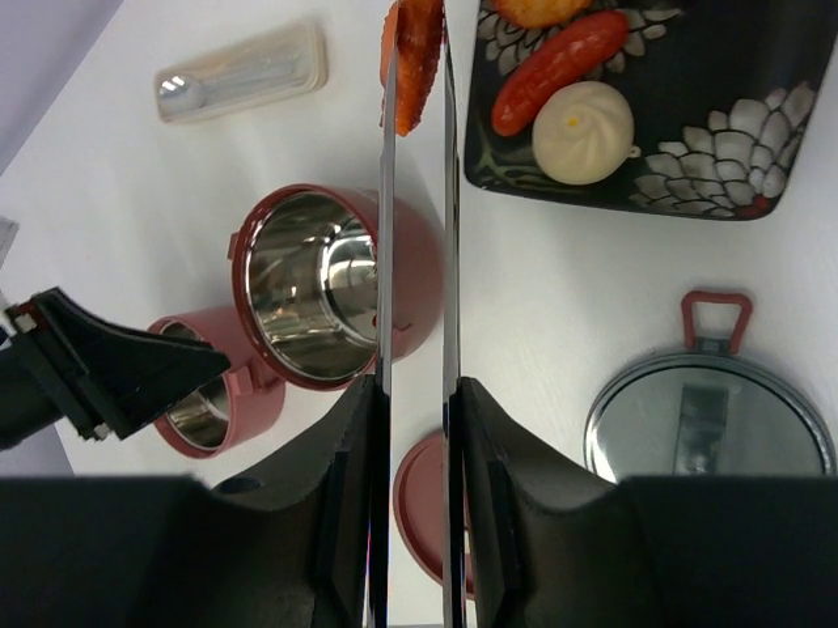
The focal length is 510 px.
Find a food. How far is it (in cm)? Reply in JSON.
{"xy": [592, 39], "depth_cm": 29.1}
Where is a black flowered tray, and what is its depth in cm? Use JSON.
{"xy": [720, 77], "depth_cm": 28.3}
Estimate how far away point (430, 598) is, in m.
0.474
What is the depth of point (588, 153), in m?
0.295
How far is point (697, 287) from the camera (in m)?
0.316
